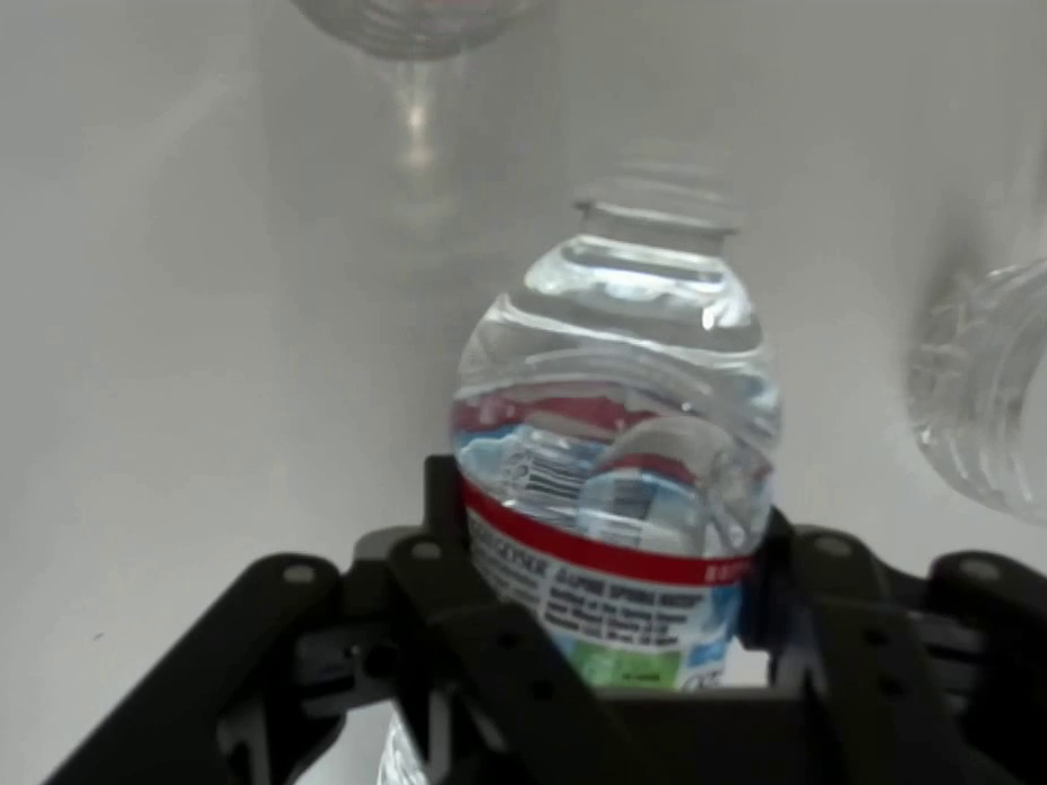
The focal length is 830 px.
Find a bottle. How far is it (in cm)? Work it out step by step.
Pixel: (1030, 360)
Edge pixels: (1028, 265), (1028, 519)
Size in pixels = 519 − 265 = 254 px
Real size ≈ 5.7 cm
Depth = focal length × real size ÷ size in pixels = 830 × 5.7 ÷ 254 = 18.6 cm
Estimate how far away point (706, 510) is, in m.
0.142
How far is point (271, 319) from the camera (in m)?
0.187
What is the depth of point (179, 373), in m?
0.187
